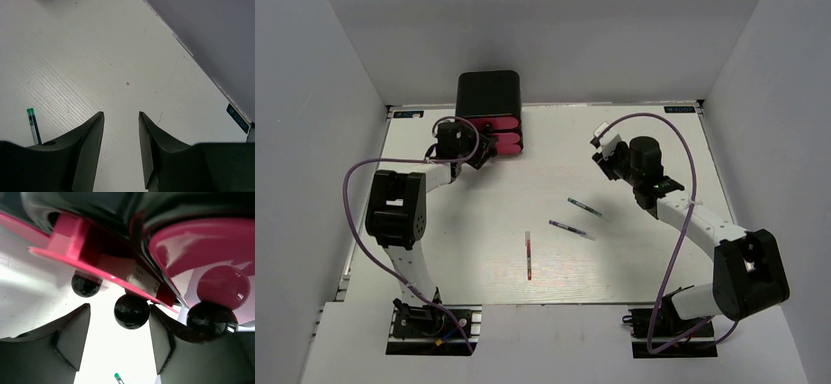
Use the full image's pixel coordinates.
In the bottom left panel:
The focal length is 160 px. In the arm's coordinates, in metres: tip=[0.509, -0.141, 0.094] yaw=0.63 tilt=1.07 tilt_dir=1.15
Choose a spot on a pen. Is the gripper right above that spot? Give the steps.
Pen: pixel (118, 377)
Going straight down, the gripper lands at: (65, 288)
Offset right in the picture: about 0.099 m
Offset up in the picture: about -0.273 m
Picture right, in the arm's axes = (cos(yaw), sin(yaw)) = (cos(0.63), sin(0.63)) = (0.808, 0.589)
Picture up, in the arm's axes = (-sin(yaw), cos(yaw)) = (-0.589, 0.808)
Move = offset right * picture right + offset up * picture up = 0.099 * (0.808, 0.589) + (-0.273) * (-0.589, 0.808) = (0.241, -0.162) m
Target = tip + move = (0.509, -0.141) + (0.241, -0.162) = (0.750, -0.303) m
Length of the move = sqrt(0.241^2 + (-0.162)^2) = 0.290 m
Lined up (within 0.02 m)? 0.290 >= 0.02, so no
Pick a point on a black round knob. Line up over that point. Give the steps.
Black round knob: pixel (131, 311)
Going straight down, the gripper lands at: (65, 288)
Offset right in the picture: about -0.016 m (measured in the arm's xy plane; from this camera angle, the point appears right of the landing spot)
Offset up in the picture: about 0.013 m (measured in the arm's xy plane; from this camera angle, the point appears below the landing spot)
Picture right, in the arm's axes = (cos(yaw), sin(yaw)) = (cos(0.63), sin(0.63)) = (0.808, 0.589)
Picture up, in the arm's axes = (-sin(yaw), cos(yaw)) = (-0.589, 0.808)
Move = offset right * picture right + offset up * picture up = -0.016 * (0.808, 0.589) + 0.013 * (-0.589, 0.808) = (-0.021, 0.001) m
Target = tip + move = (0.509, -0.141) + (-0.021, 0.001) = (0.488, -0.140) m
Length of the move = sqrt((-0.021)^2 + 0.001^2) = 0.021 m
Lined up before the move (within 0.02 m)? 0.021 >= 0.02, so no
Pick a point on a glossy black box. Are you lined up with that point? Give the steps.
Glossy black box: pixel (99, 208)
Going straight down, the gripper lands at: (65, 288)
Offset right in the picture: about -0.063 m (measured in the arm's xy plane; from this camera angle, the point appears right of the landing spot)
Offset up in the picture: about 0.081 m
Picture right, in the arm's axes = (cos(yaw), sin(yaw)) = (cos(0.63), sin(0.63)) = (0.808, 0.589)
Picture up, in the arm's axes = (-sin(yaw), cos(yaw)) = (-0.589, 0.808)
Move = offset right * picture right + offset up * picture up = -0.063 * (0.808, 0.589) + 0.081 * (-0.589, 0.808) = (-0.099, 0.028) m
Target = tip + move = (0.509, -0.141) + (-0.099, 0.028) = (0.410, -0.113) m
Length of the move = sqrt((-0.099)^2 + 0.028^2) = 0.103 m
Lined up (within 0.02 m)? 0.103 >= 0.02, so no
